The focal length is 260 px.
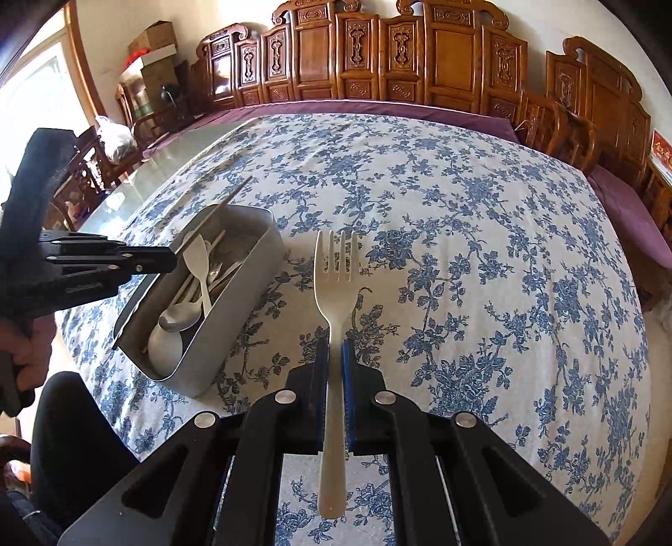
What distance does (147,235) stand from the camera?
1.221 ft

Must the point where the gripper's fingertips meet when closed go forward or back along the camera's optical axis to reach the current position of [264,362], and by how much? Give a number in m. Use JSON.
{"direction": "forward", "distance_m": 0.093}

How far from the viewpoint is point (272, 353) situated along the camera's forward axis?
0.227 m

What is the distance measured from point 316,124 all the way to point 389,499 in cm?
68.0

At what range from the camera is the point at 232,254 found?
11.95 inches

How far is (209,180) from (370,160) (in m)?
0.314

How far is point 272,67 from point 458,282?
1.563 m

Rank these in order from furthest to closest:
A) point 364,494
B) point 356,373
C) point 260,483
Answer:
point 364,494 > point 356,373 > point 260,483

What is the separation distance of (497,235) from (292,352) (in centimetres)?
28.0

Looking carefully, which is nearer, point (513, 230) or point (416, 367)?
point (416, 367)

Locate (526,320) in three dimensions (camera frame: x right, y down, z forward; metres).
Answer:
(0.196, 0.037, 0.209)

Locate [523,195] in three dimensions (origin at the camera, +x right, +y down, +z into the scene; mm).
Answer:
(312, -145, 324)

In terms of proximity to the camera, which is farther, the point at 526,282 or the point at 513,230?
the point at 513,230

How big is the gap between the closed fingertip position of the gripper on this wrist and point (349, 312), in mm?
23

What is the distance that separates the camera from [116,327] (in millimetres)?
199

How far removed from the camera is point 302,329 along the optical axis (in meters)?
0.238

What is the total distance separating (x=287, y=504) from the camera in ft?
0.476

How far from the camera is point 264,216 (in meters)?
0.273

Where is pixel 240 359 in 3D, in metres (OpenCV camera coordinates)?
(-0.089, 0.071, 0.226)

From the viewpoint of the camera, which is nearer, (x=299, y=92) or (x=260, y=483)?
(x=260, y=483)

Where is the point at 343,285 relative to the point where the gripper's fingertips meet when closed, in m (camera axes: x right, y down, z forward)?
(0.004, -0.035, 0.015)

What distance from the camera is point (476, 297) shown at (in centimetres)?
23.4

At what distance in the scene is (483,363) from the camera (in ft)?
0.637

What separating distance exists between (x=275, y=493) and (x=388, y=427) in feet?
0.129

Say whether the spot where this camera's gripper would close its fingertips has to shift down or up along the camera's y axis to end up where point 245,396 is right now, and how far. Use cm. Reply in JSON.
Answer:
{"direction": "down", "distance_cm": 6.3}

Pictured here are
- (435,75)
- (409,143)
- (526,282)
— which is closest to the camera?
(526,282)

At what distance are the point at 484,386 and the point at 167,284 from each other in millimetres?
349
